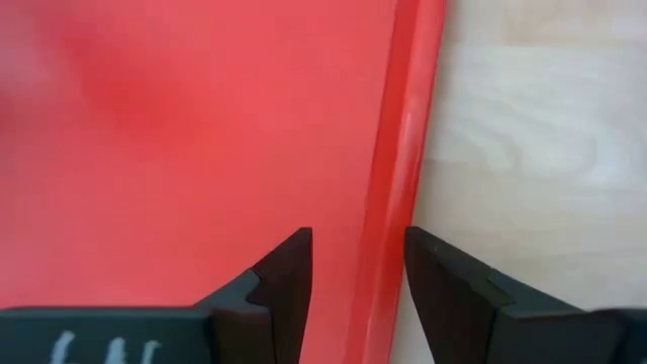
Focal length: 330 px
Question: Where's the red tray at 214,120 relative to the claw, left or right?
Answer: Left

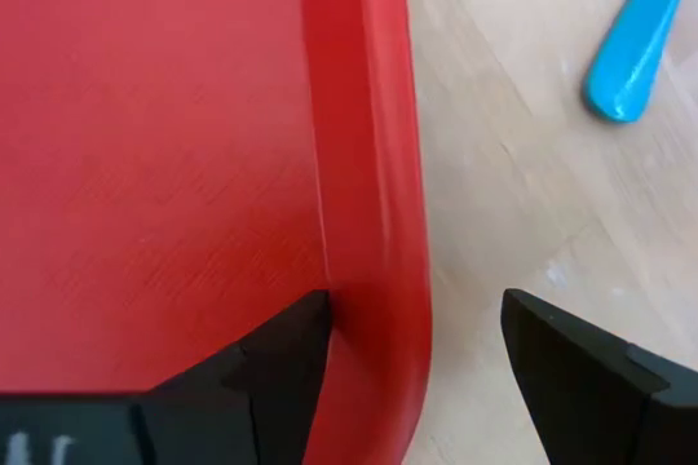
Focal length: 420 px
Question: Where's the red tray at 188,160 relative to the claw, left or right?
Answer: Left

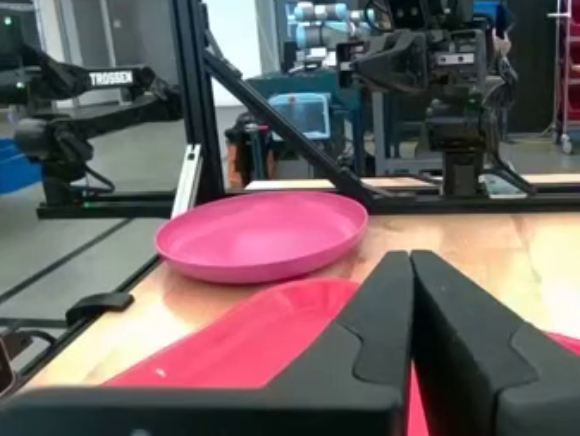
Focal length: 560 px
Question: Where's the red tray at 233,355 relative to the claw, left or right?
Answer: Left

